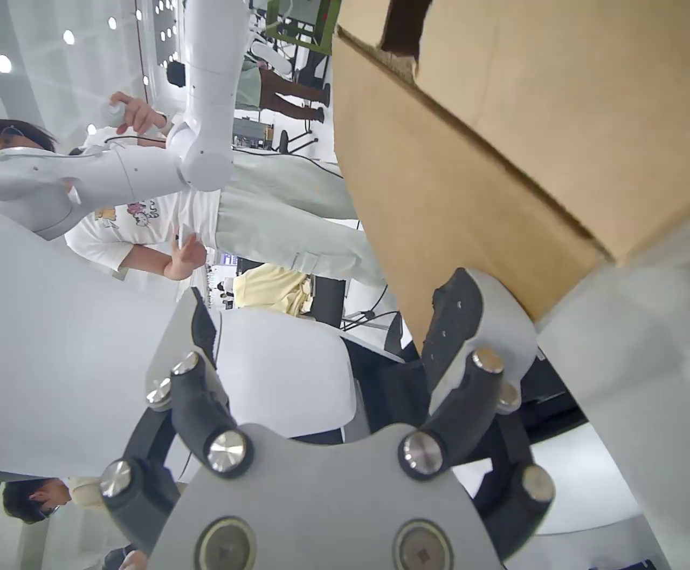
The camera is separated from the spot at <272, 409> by 29.4 centimetres.
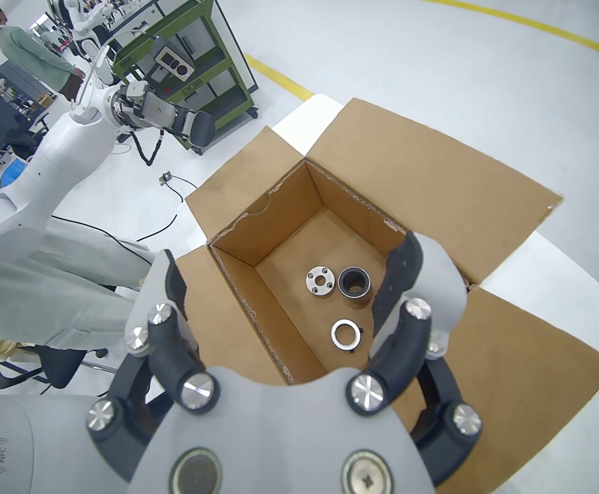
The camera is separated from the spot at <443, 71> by 128.2 centimetres.
